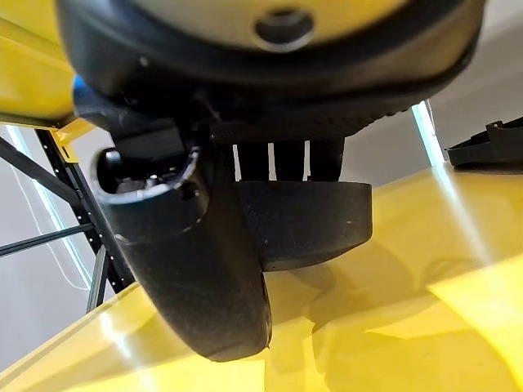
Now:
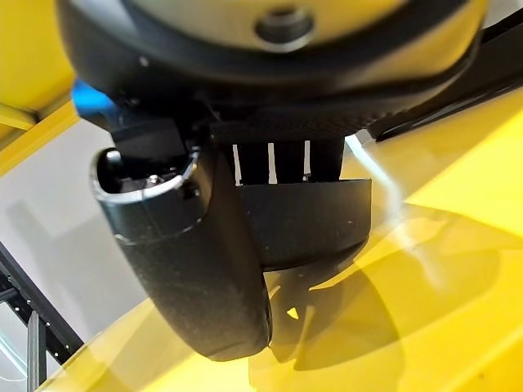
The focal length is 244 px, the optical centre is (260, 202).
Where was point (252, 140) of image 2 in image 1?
on the gripper
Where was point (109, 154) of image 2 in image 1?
on the gripper
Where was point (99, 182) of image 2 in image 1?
on the gripper
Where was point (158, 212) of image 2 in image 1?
on the gripper
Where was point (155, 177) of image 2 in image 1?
on the gripper
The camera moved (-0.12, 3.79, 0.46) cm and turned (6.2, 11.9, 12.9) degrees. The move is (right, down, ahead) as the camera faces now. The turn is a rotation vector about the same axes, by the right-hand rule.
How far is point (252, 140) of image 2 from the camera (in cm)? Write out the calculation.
Same point in image 1: it moves with the camera, so can't triangulate
Depth by eye ≈ 7.3 cm
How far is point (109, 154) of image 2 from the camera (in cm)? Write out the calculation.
Same point in image 1: it moves with the camera, so can't triangulate
Depth by eye ≈ 6.0 cm
